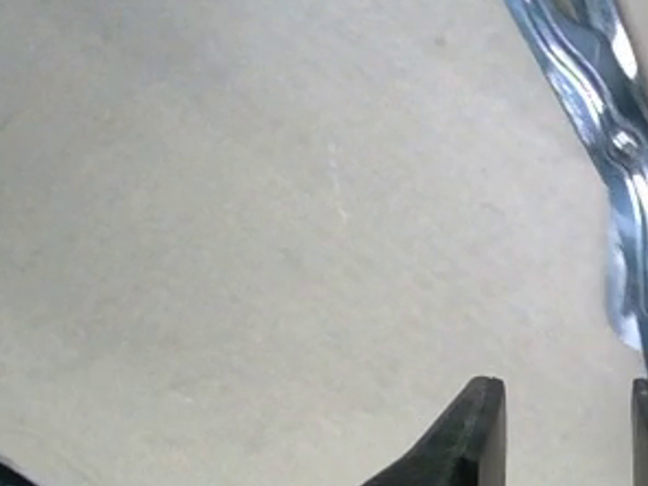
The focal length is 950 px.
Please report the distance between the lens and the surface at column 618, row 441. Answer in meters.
0.211
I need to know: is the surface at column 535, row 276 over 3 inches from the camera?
Yes.
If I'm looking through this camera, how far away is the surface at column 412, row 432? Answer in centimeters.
23.4
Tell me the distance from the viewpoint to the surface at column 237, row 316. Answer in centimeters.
23.8
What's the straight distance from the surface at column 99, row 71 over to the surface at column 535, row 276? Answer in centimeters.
10.1
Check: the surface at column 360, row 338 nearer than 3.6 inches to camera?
No.
